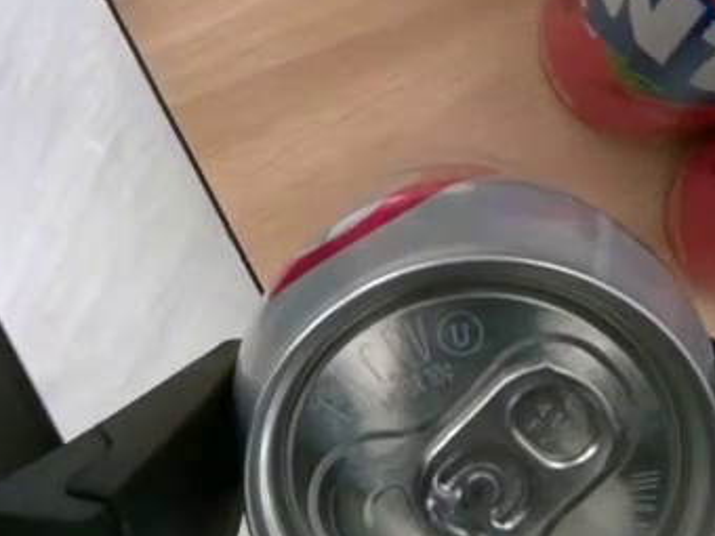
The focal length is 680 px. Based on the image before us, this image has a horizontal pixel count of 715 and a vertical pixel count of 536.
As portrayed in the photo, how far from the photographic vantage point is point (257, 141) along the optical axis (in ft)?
0.703

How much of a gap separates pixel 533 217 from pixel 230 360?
0.152ft

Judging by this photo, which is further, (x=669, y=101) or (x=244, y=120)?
(x=244, y=120)

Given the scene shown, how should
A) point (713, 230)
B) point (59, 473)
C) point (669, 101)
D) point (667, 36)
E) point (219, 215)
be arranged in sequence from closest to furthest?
point (59, 473) < point (667, 36) < point (669, 101) < point (713, 230) < point (219, 215)

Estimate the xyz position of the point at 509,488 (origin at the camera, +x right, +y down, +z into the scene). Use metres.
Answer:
(0.019, 0.027, 0.083)

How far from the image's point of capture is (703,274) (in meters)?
0.191

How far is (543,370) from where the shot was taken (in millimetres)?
81

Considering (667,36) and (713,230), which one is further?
(713,230)

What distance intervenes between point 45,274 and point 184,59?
110 millimetres

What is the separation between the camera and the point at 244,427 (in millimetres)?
87

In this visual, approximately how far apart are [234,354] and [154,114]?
188 millimetres

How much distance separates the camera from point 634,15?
0.418 ft

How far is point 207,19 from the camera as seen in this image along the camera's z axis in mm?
213

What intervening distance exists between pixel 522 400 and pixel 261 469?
0.033m

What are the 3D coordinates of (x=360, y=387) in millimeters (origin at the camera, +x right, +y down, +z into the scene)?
(1, 15, 84)

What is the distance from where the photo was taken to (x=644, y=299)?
8.0 cm

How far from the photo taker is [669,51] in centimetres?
12.6
